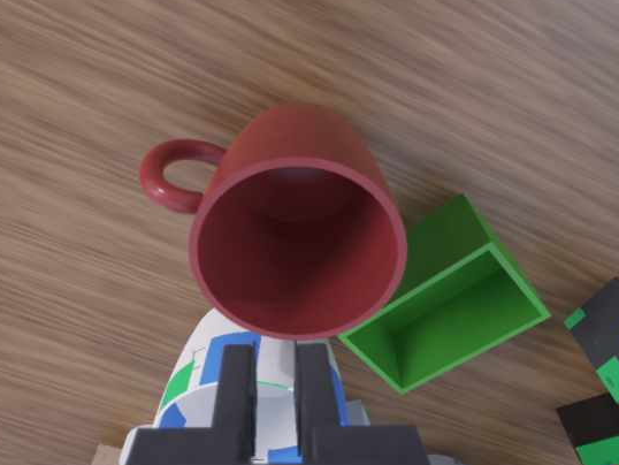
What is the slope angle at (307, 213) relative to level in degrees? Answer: About 0 deg.
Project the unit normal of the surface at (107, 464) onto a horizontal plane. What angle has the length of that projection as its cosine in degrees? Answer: About 0 deg.
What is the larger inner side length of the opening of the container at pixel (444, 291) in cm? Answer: About 8cm.
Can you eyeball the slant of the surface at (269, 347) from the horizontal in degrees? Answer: About 86 deg.
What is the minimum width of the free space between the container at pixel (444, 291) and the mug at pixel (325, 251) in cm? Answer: About 3cm.
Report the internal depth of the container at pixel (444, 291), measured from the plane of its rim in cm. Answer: About 5cm.
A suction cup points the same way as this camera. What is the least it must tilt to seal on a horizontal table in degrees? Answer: About 30 deg.
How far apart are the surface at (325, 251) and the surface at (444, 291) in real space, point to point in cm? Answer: About 9cm.
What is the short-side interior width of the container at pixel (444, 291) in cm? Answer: About 5cm.
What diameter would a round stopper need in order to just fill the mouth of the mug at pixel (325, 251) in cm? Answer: About 8cm.
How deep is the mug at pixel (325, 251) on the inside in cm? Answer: About 8cm.
